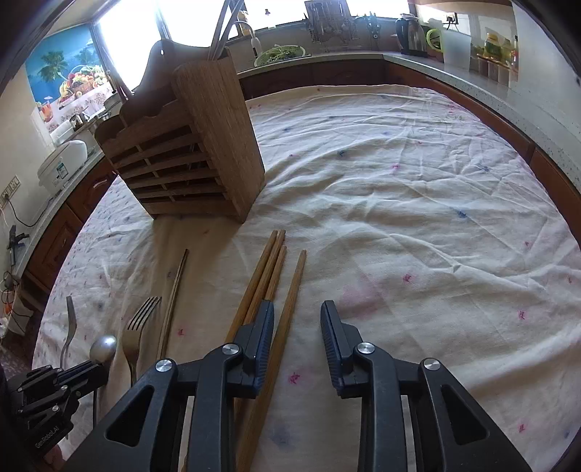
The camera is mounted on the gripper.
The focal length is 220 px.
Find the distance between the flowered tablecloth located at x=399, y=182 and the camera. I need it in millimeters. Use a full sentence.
From the viewpoint of this photo, the flowered tablecloth located at x=399, y=182 is 181 millimeters away.
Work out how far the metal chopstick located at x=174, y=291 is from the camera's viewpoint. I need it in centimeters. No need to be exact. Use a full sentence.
The z-distance from the camera to the metal chopstick located at x=174, y=291 is 16 centimeters.
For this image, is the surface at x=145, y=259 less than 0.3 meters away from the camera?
Yep
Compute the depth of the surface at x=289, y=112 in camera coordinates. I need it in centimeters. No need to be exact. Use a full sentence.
Looking through the camera, the surface at x=289, y=112 is about 33 centimeters away.
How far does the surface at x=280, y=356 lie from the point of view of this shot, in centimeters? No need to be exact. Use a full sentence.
In this image, the depth of the surface at x=280, y=356 is roughly 12 centimeters.
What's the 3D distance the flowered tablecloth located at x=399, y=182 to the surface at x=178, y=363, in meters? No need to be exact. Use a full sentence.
The real-world distance between the flowered tablecloth located at x=399, y=182 and the surface at x=178, y=363 is approximately 0.23 meters.
